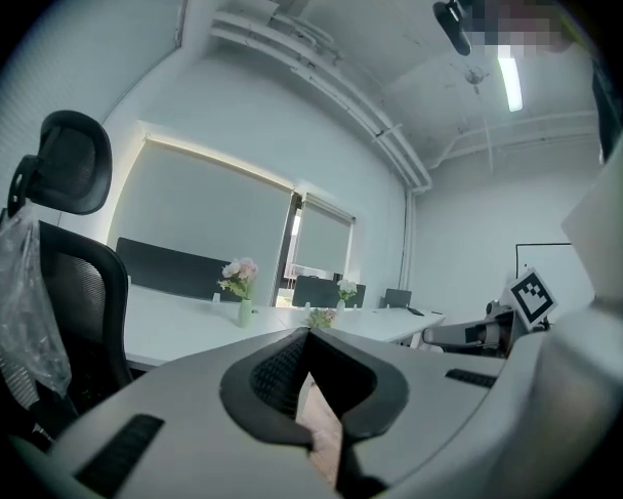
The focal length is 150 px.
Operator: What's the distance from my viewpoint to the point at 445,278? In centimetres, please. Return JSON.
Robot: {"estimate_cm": 184.5}
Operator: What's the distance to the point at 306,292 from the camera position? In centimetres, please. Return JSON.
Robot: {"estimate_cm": 112.0}
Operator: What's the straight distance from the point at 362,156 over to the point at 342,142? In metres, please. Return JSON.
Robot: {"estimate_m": 0.332}
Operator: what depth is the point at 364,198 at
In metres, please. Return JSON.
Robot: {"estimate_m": 1.658}
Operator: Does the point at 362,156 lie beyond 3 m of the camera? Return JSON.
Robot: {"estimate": false}
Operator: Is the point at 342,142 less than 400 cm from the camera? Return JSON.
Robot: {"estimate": true}
